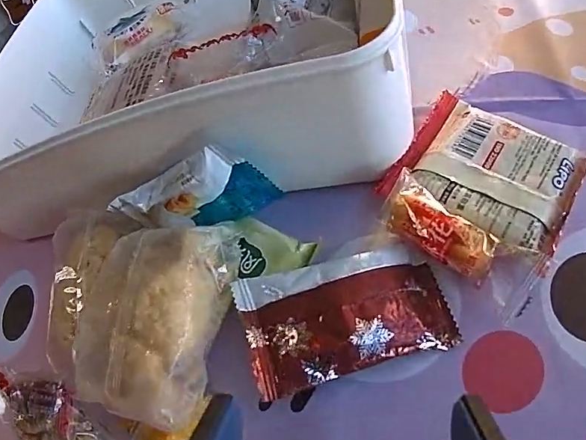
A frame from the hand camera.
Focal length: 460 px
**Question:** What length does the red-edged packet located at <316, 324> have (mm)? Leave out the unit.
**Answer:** 81

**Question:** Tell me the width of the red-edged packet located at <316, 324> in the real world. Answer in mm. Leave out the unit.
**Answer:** 45

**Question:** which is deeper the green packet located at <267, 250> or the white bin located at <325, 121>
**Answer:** green packet

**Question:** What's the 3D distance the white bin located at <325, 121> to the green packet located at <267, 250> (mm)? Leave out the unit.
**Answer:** 63

